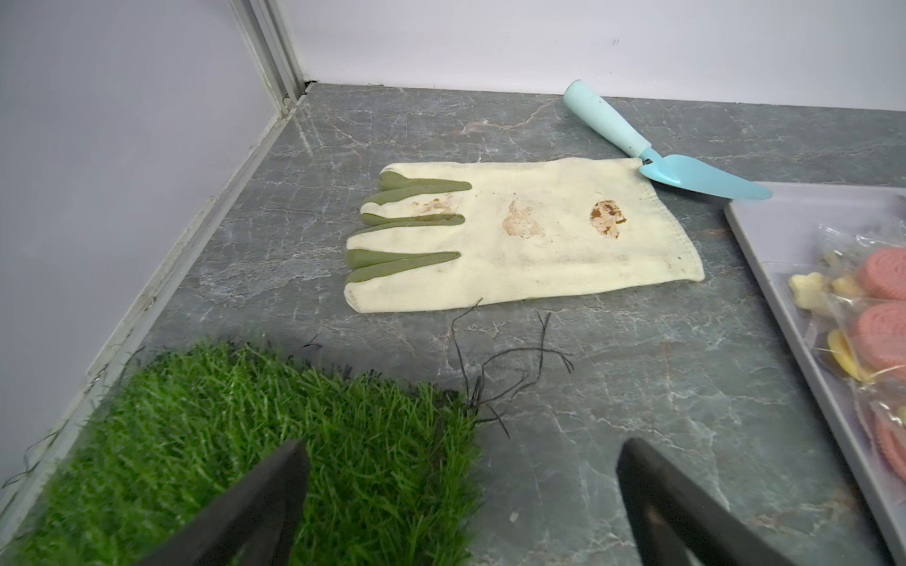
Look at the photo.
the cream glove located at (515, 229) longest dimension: 10.1 inches.
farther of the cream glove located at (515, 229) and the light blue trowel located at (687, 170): The light blue trowel.
